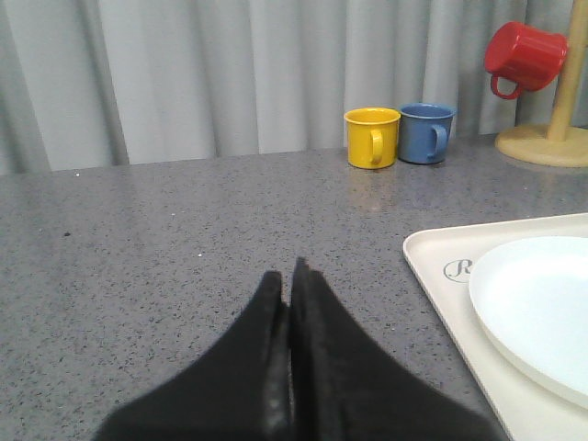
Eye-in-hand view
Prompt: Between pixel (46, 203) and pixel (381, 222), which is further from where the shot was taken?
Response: Pixel (46, 203)

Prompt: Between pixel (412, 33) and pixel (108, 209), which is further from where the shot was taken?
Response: Pixel (412, 33)

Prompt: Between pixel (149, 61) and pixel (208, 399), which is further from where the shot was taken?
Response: Pixel (149, 61)

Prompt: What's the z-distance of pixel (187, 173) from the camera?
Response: Approximately 65.7 cm

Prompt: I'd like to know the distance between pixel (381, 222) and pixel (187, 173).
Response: Approximately 30.5 cm

